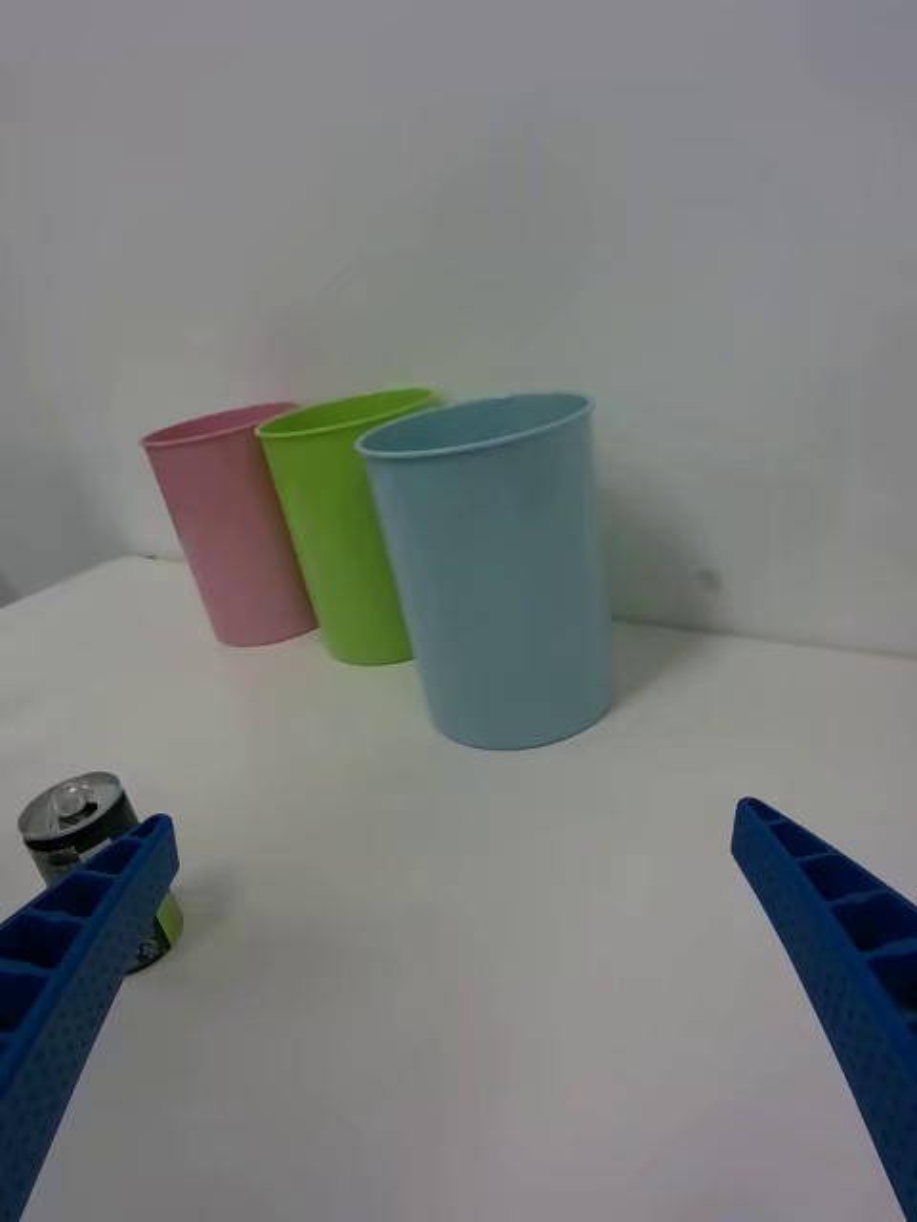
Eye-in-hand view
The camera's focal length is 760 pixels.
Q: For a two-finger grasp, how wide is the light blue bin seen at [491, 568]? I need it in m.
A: Close to 0.146 metres.
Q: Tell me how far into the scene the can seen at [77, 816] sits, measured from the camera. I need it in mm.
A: Roughly 384 millimetres from the viewpoint.
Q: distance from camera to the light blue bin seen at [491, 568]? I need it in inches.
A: Looks like 18.7 inches.
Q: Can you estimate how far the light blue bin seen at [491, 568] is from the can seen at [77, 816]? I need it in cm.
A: Roughly 27.2 centimetres in a straight line.
